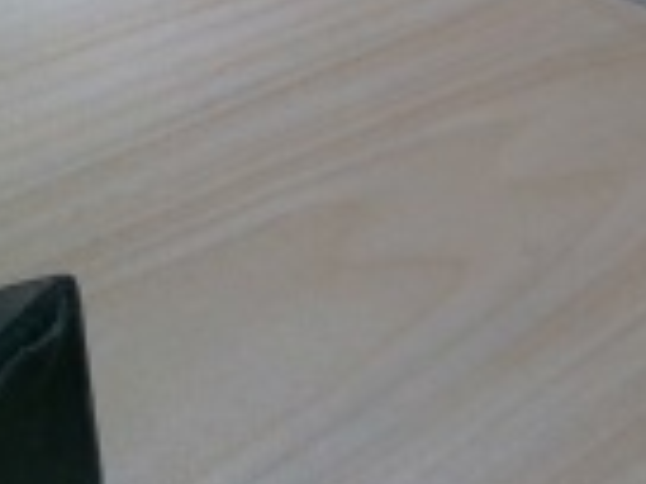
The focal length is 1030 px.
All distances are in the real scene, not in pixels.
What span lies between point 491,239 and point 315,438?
5.1 centimetres

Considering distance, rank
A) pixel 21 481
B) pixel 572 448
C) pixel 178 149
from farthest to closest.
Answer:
pixel 178 149, pixel 572 448, pixel 21 481

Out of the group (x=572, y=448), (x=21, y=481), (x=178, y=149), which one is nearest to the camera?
(x=21, y=481)

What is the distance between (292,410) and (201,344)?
19 mm

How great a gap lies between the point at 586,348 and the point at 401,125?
59mm

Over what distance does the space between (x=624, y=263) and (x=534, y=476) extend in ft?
0.156

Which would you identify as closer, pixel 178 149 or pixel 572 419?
pixel 572 419

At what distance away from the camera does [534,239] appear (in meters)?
0.191

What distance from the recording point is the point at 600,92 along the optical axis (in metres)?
0.213

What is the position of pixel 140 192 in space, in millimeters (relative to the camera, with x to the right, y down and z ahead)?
(-32, -9, 193)

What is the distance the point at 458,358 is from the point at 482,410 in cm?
1.0

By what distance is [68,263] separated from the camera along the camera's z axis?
0.184 m

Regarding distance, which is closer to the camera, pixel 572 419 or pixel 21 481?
pixel 21 481

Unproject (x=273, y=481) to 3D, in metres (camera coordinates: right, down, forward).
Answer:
(-0.007, 0.038, 0.163)

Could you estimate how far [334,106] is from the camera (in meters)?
0.207

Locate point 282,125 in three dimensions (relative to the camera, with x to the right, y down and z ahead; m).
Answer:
(-0.007, -0.023, 0.203)

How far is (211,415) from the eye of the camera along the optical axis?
16.9 cm

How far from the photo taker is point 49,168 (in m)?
0.195

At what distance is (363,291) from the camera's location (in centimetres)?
18.3

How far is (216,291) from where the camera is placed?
0.182 meters

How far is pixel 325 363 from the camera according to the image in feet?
0.574

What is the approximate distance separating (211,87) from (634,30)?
9.4 cm
